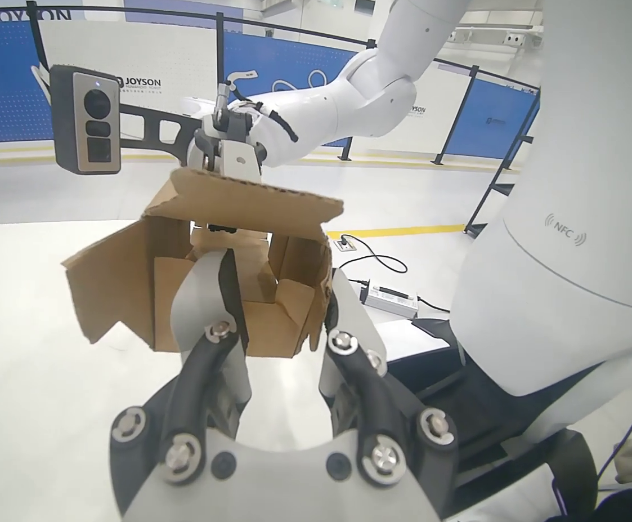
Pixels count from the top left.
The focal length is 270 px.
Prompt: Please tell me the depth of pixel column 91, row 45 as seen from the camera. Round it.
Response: Depth: 1.9 metres.

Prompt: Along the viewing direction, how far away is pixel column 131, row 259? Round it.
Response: Somewhere near 0.1 metres.

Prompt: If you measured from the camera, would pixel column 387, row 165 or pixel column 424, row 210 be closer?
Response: Looks like pixel column 424, row 210.

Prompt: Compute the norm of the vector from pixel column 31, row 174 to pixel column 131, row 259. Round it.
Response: About 2.9 metres apart.

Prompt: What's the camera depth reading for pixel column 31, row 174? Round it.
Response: Depth: 1.9 metres.

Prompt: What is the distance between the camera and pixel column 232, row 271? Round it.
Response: The depth is 0.1 metres.

